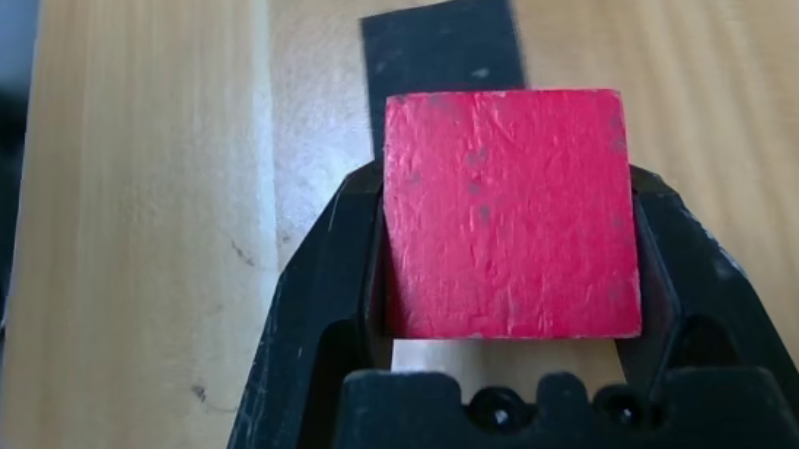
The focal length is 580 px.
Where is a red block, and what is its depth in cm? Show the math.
Position in the image: (506, 213)
Edge pixels: (505, 91), (515, 338)
Span in pixels = sqrt((515 - 505)^2 + (338 - 91)^2) = 247 px
Real span ≈ 4.4 cm
Distance = focal length * real span / span in pixels = 580 * 4.4 / 247 = 10.3 cm
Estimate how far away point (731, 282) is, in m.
0.086
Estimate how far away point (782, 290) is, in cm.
13.7
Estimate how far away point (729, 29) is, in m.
0.161
